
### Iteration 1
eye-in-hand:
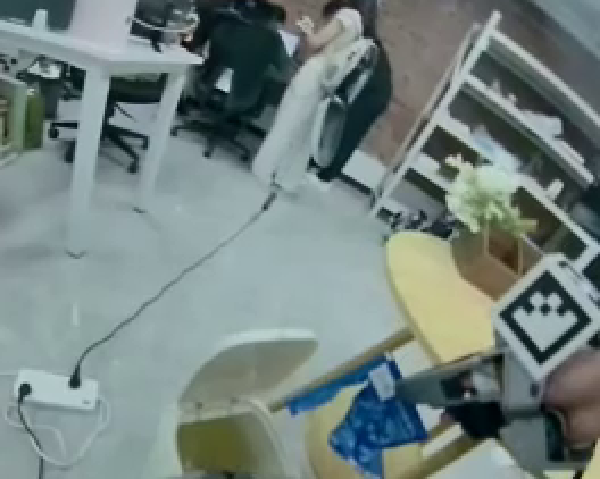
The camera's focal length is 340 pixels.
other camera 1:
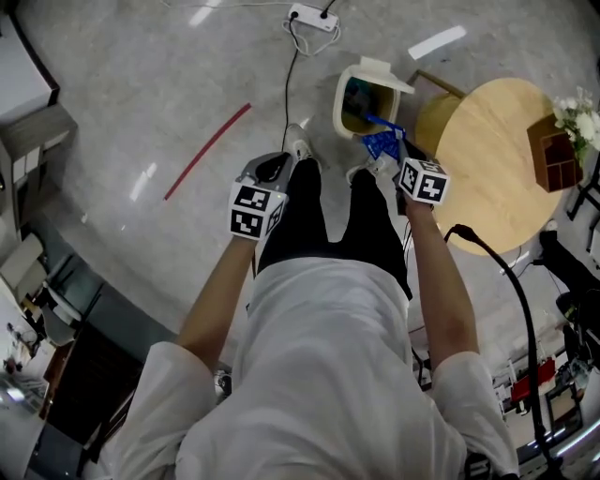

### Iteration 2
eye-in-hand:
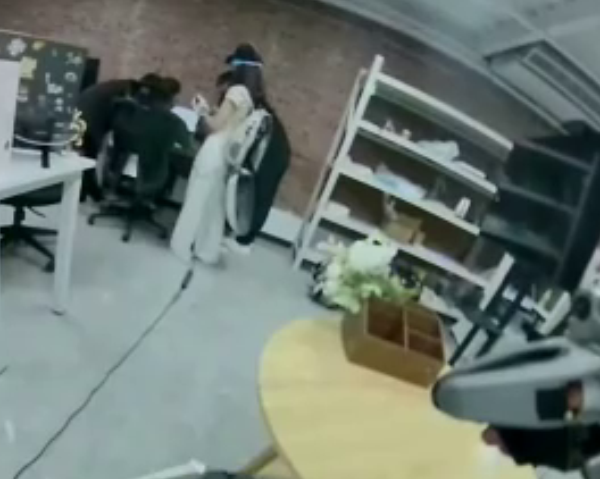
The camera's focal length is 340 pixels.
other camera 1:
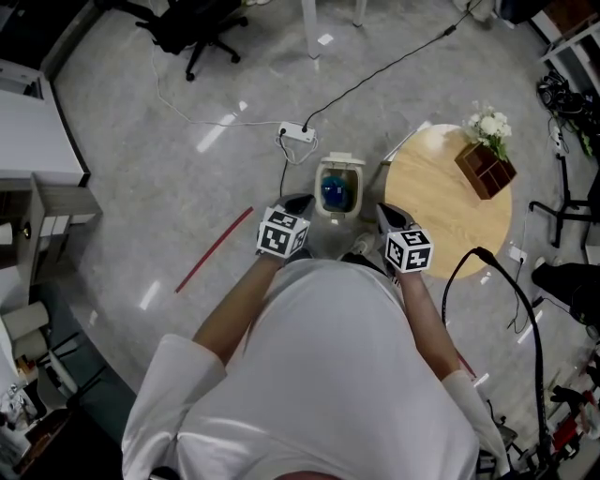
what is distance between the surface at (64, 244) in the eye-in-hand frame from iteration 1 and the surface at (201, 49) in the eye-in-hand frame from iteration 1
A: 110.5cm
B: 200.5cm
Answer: B: 200.5cm
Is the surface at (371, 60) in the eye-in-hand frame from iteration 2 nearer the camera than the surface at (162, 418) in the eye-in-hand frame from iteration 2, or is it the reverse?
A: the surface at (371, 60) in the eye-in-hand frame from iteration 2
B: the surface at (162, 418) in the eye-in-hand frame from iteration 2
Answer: B: the surface at (162, 418) in the eye-in-hand frame from iteration 2
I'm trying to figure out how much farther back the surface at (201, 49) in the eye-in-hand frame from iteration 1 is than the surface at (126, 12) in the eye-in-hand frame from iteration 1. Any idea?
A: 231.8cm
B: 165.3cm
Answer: B: 165.3cm
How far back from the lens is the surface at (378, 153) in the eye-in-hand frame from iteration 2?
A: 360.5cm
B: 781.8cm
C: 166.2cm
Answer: A: 360.5cm
